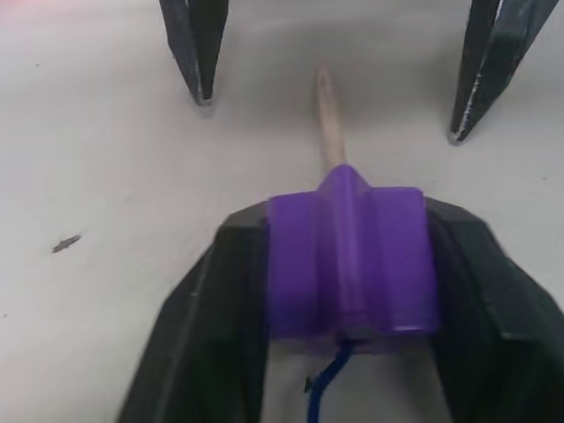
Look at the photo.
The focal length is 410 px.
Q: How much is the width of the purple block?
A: Approximately 3 cm.
